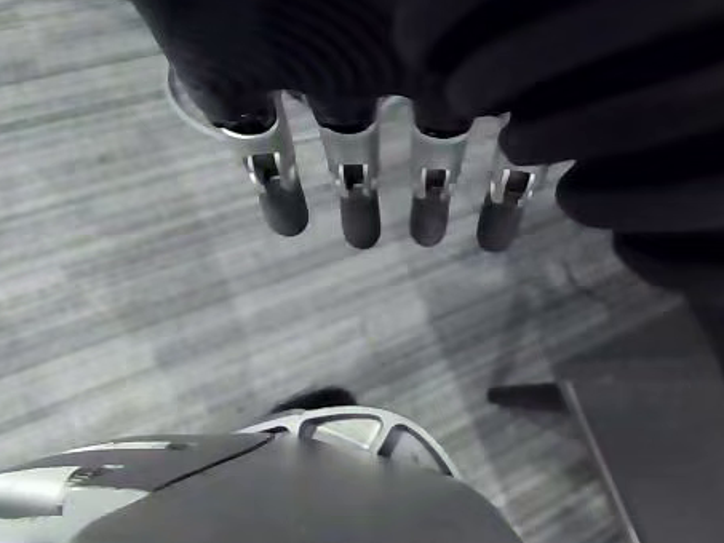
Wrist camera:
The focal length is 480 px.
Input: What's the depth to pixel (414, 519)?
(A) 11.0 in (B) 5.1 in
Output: B
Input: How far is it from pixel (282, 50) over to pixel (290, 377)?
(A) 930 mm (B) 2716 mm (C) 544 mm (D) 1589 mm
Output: C
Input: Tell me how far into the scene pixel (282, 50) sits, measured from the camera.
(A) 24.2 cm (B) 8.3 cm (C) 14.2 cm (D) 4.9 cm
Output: B
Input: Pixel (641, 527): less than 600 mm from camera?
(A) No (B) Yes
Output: B
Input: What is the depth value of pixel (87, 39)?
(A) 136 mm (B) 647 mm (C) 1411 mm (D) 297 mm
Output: B
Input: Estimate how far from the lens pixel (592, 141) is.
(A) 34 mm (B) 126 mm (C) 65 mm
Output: C
